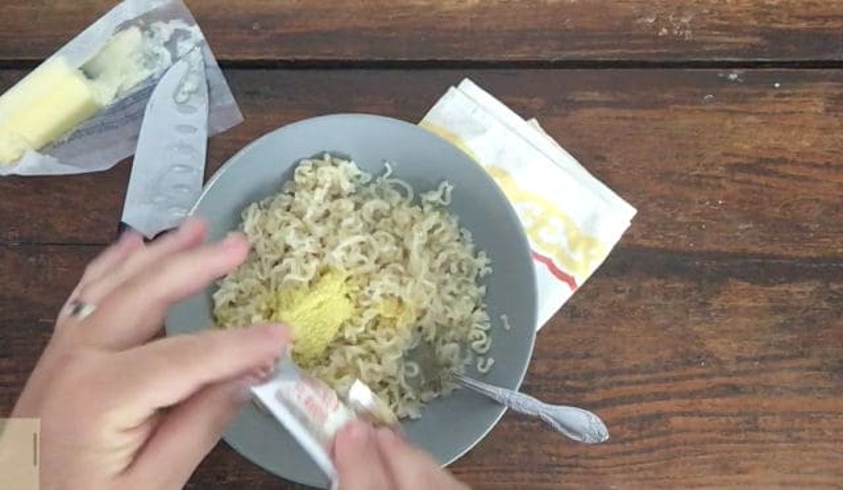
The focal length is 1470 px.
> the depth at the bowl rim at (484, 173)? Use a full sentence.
From the viewpoint of this photo, the bowl rim at (484, 173) is 0.846 meters away.
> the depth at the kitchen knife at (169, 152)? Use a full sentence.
From the viewpoint of this photo, the kitchen knife at (169, 152) is 0.886 meters away.
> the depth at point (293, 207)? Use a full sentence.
From the viewpoint of this photo, point (293, 207) is 0.865 meters away.
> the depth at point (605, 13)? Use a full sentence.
From the viewpoint of this photo, point (605, 13) is 0.906 meters away.
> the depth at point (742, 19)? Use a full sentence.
From the viewpoint of this photo, point (742, 19) is 0.906 meters away.
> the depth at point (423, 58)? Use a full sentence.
From the viewpoint of this photo, point (423, 58) is 0.903 meters away.
